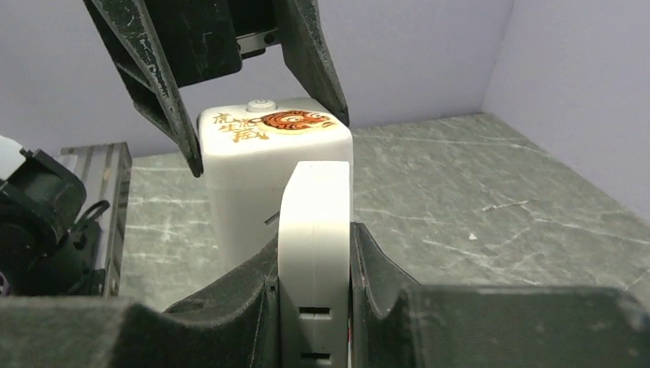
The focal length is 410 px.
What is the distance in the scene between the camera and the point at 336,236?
9.3 centimetres

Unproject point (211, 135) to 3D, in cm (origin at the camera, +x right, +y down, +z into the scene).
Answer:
(-4.4, -1.9, 15.8)

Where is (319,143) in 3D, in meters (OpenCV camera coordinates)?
(-0.002, -0.015, 0.155)

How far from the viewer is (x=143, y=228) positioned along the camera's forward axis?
538 mm

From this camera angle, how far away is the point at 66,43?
57.8 centimetres

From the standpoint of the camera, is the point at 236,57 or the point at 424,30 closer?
the point at 236,57

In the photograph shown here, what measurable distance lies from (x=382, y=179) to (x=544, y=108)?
1.140 feet

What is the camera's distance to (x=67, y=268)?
419mm

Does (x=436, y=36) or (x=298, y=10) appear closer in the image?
(x=298, y=10)

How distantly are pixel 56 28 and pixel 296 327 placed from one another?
2.096 feet

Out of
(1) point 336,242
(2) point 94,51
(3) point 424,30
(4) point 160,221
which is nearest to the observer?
(1) point 336,242

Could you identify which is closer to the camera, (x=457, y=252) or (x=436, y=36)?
(x=457, y=252)

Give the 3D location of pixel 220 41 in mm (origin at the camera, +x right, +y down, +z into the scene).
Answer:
(-55, -75, 215)

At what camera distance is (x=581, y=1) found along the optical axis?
24.35 inches

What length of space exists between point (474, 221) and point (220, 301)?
541mm

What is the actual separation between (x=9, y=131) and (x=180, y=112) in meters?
0.62

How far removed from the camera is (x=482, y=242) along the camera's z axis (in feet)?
1.74

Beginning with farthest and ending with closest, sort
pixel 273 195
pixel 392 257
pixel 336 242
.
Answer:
1. pixel 392 257
2. pixel 273 195
3. pixel 336 242

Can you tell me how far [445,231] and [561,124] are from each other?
0.34m

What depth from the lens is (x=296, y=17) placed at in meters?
0.18

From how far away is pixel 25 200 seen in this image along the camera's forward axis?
353 millimetres

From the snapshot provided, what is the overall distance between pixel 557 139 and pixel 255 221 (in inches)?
27.91

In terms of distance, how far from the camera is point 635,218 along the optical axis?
575 mm
